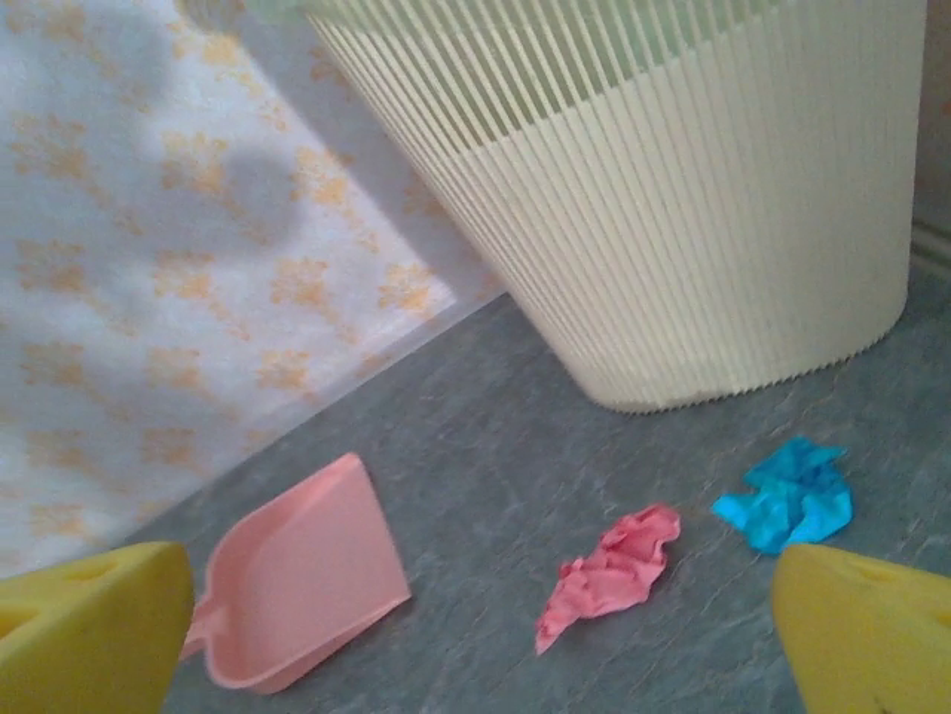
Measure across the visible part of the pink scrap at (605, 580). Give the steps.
Physical size ≈ 8.6 cm
Edges: (536, 636), (679, 522)
Apparent size = √((679 − 536)² + (636 − 522)²) = 183 px
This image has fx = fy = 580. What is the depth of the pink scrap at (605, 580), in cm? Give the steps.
Depth = focal length × physical size ÷ apparent size = 580 × 8.6 ÷ 183 = 27.3 cm
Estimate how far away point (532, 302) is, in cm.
31.2
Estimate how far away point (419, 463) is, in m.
0.425
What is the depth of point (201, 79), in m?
0.413
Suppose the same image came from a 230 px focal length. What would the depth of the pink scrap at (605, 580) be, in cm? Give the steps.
Depth = focal length × physical size ÷ apparent size = 230 × 8.6 ÷ 183 = 10.8 cm
